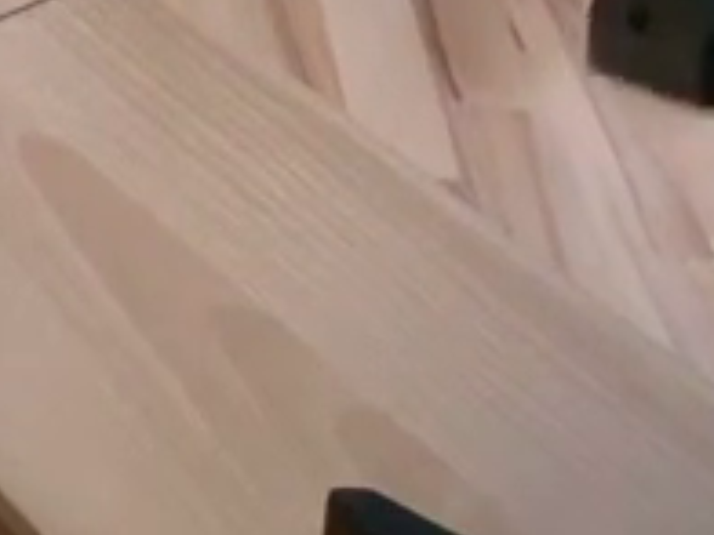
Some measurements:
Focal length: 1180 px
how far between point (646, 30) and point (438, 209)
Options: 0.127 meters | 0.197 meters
0.197 meters
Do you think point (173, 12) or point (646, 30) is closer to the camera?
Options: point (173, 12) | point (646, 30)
point (646, 30)
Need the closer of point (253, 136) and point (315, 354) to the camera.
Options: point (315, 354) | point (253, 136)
point (315, 354)
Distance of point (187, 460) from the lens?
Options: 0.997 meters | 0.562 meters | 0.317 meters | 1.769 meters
0.317 meters
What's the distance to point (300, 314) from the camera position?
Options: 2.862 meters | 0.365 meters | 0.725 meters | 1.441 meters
0.365 meters
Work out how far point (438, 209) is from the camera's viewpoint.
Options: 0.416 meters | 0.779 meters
0.416 meters
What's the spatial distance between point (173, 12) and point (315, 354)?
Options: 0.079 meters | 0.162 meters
0.162 meters
